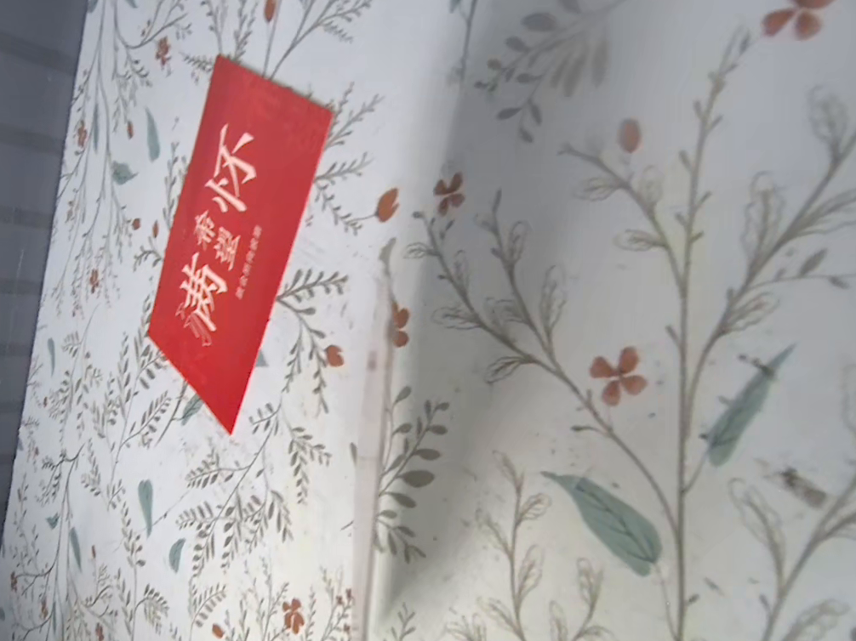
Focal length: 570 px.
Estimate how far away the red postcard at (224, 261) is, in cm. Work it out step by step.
Physical size ≈ 14.1 cm
Edge pixels: (189, 384), (275, 84)
Size in the image = sqrt((275 - 189)^2 + (384 - 84)^2) = 312 px
Depth = focal length * physical size / size in the image = 570 * 14.1 / 312 = 25.8 cm
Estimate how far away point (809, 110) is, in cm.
12.4
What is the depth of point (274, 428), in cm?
25.2
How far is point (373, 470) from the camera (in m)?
0.21
